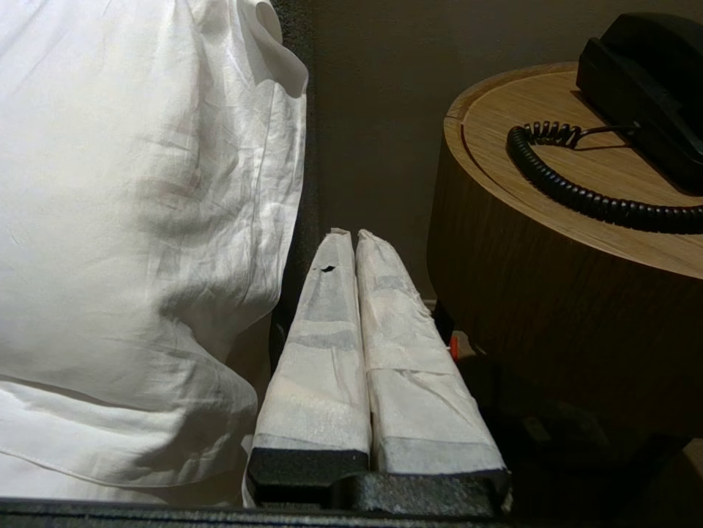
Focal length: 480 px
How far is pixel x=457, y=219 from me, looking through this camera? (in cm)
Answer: About 42.3 centimetres.
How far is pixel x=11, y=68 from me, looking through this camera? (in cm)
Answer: That's 28.7 centimetres.
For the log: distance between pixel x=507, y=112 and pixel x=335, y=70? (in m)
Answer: approx 0.282 metres
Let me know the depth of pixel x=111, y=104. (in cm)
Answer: That's 28.6 centimetres.
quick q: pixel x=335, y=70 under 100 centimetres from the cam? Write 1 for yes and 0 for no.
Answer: 1
